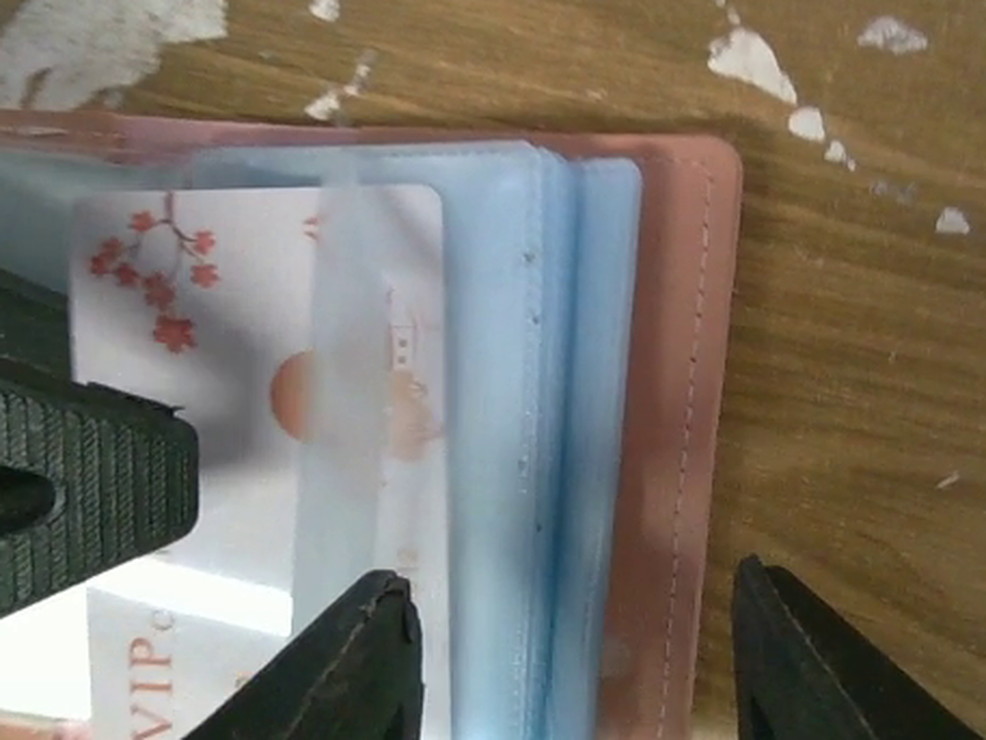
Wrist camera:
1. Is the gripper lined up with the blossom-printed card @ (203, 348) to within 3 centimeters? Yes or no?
no
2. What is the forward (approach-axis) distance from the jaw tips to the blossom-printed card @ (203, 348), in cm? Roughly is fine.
3 centimeters
